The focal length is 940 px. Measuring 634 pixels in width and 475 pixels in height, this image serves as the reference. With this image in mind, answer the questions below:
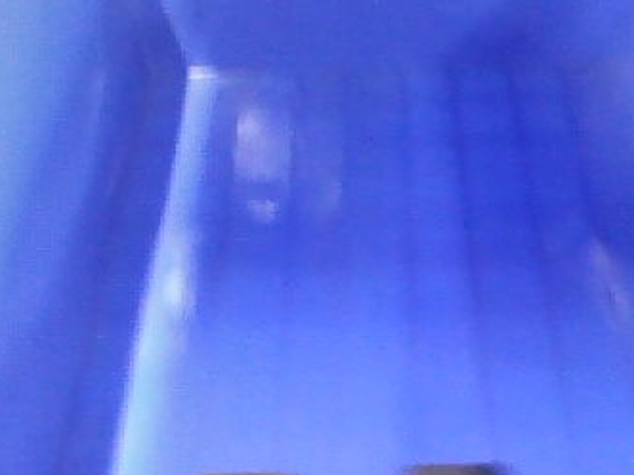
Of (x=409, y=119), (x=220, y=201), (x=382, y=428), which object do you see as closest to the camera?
(x=382, y=428)

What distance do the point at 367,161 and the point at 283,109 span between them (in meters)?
0.068

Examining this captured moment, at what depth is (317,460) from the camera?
39.2 cm

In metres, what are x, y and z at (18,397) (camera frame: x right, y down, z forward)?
(-0.114, 0.062, 0.362)

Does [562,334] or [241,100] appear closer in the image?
[562,334]

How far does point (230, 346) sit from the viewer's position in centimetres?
43.8

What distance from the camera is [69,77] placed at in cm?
44.3

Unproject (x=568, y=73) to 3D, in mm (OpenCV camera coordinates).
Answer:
(151, -99, 568)

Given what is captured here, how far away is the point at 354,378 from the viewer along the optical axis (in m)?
0.421

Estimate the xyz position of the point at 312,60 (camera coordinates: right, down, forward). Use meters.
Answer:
(-0.003, -0.108, 0.580)

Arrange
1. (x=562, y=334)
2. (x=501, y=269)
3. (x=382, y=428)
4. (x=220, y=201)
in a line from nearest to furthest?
(x=382, y=428), (x=562, y=334), (x=501, y=269), (x=220, y=201)

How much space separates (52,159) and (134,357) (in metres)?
0.097

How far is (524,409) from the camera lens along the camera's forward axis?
403mm

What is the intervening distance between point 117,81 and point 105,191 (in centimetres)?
6.8

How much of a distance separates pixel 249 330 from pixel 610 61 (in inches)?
11.19

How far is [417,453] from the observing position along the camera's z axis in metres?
0.392

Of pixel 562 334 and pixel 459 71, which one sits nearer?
pixel 562 334

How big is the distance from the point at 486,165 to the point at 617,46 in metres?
0.120

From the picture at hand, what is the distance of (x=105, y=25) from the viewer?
50.0cm

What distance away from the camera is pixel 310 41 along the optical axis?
0.571m

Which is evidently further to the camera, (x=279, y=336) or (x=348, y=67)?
(x=348, y=67)

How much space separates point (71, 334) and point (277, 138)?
0.585ft

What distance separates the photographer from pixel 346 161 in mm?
526
